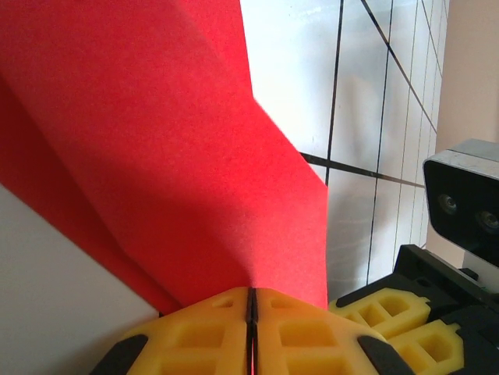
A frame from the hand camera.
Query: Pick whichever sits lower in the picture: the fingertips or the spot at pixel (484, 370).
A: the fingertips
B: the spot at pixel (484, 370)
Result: B
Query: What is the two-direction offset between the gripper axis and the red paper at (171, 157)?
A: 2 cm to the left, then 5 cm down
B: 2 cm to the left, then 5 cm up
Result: B
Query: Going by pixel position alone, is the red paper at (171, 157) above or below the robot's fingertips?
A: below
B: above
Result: B
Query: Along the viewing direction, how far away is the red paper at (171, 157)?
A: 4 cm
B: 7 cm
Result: B
